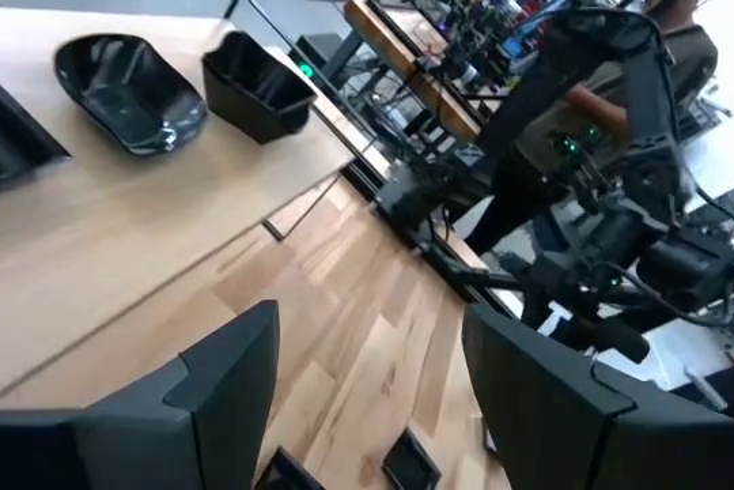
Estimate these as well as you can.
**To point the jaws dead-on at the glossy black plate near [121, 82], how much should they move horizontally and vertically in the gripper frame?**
left by 15.1 cm, up by 6.0 cm

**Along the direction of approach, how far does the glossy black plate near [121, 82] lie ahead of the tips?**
20.3 cm

